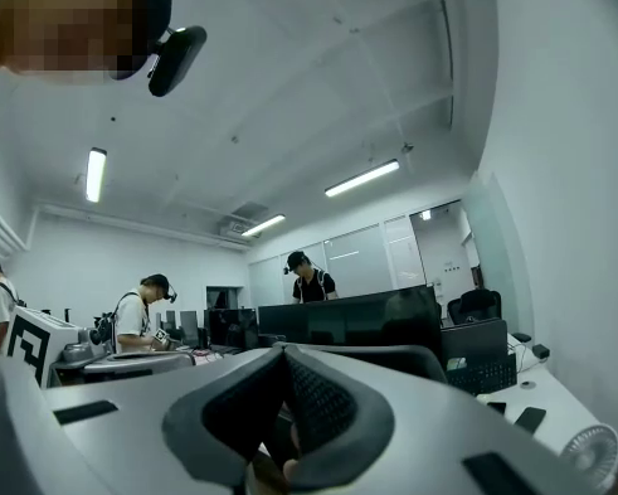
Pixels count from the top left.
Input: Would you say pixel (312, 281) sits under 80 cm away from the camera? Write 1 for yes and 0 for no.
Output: 0
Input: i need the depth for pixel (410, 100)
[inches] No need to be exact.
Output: 83 in
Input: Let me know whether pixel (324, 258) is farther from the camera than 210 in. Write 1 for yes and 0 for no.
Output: 0
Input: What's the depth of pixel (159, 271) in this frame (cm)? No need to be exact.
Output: 323 cm
